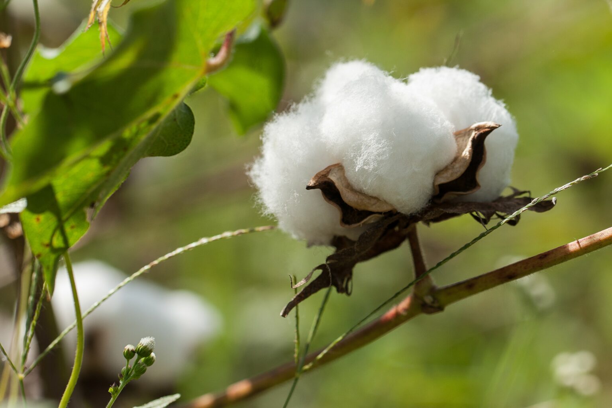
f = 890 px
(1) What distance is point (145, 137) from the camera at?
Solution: 7.9 in
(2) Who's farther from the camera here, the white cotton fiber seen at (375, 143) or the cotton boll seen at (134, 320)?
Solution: the cotton boll
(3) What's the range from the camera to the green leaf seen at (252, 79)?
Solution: 12.3 in
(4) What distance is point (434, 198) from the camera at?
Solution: 8.8 in
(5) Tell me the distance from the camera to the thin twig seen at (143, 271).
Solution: 8.7 in
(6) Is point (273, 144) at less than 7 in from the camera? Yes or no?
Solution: no
